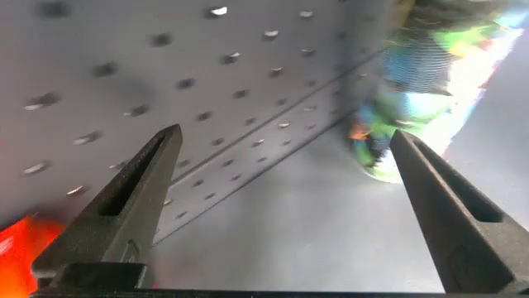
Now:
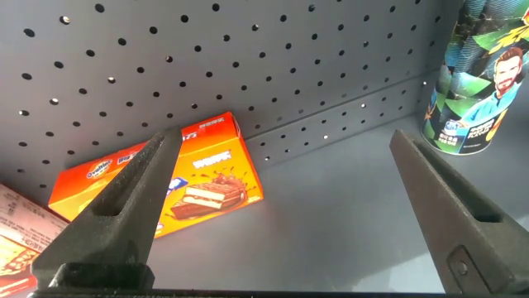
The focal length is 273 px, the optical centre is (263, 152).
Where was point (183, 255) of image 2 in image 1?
out of view
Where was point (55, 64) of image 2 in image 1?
out of view
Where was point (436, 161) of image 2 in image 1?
on the gripper
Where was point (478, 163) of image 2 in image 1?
hidden
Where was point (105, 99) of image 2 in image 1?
out of view
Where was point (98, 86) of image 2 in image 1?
out of view
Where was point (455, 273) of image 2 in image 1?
on the gripper
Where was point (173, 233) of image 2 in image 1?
out of view
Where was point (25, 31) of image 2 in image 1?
out of view
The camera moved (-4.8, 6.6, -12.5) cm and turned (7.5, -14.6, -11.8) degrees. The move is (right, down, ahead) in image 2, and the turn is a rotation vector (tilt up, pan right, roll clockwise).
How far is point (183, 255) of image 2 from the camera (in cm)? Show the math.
Match in image 1: out of view, so can't triangulate
Depth: about 28.3 cm
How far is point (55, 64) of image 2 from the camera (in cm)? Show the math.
Match in image 1: out of view, so can't triangulate
Depth: about 20.0 cm
